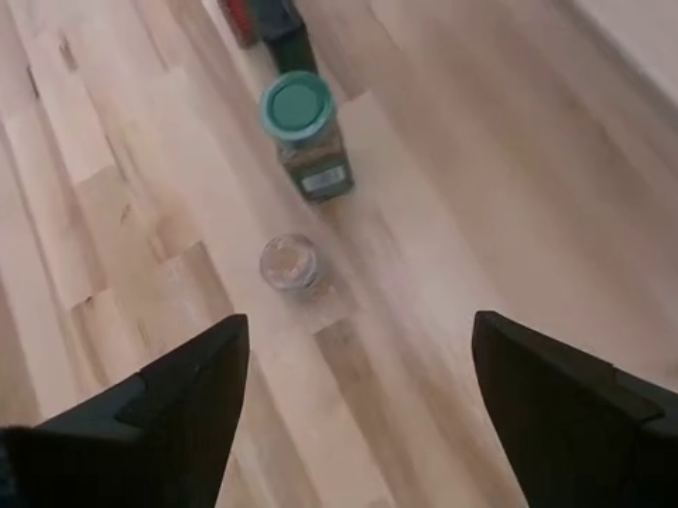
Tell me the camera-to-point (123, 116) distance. 16.1 inches
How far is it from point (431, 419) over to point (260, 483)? 5.1 inches
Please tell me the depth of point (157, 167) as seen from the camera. 15.5 inches
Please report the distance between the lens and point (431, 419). 12.6 inches
